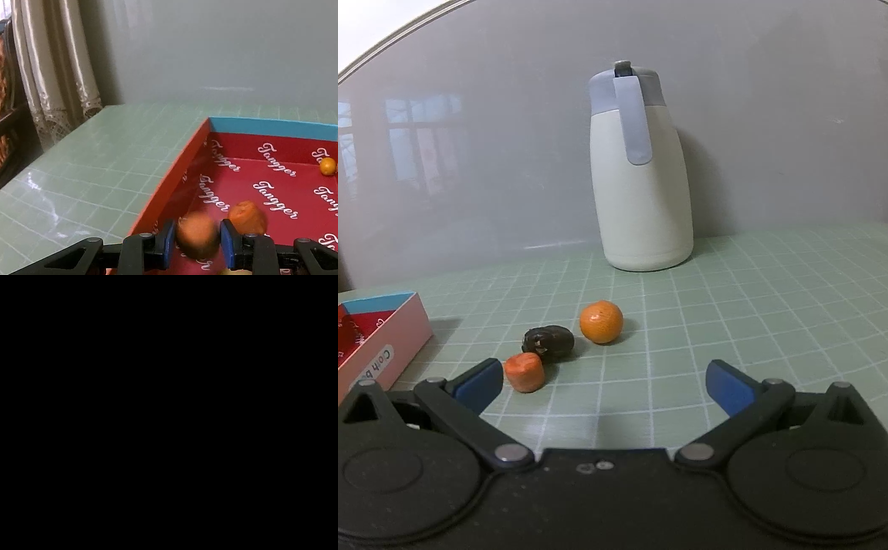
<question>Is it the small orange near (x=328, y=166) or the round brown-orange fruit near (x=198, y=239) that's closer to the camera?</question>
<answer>Between the round brown-orange fruit near (x=198, y=239) and the small orange near (x=328, y=166), the nearer to the camera turns out to be the round brown-orange fruit.</answer>
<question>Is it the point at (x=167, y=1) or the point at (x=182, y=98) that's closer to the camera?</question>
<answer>Between the point at (x=182, y=98) and the point at (x=167, y=1), the nearer to the camera turns out to be the point at (x=167, y=1).</answer>
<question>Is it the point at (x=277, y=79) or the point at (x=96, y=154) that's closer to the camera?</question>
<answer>Between the point at (x=96, y=154) and the point at (x=277, y=79), the nearer to the camera turns out to be the point at (x=96, y=154).</answer>
